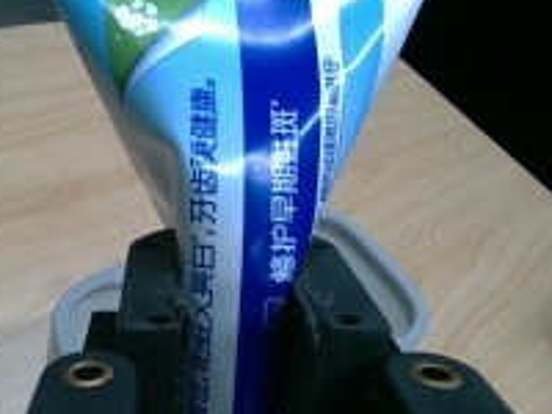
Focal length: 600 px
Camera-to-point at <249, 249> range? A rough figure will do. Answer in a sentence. Looking through the camera, the point at <249, 249> is about 0.08 m away.
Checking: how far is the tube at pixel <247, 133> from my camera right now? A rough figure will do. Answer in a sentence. The distance between the lens and the tube at pixel <247, 133> is 0.08 m.
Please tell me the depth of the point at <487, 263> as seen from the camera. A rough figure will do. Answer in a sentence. The depth of the point at <487, 263> is 0.50 m.
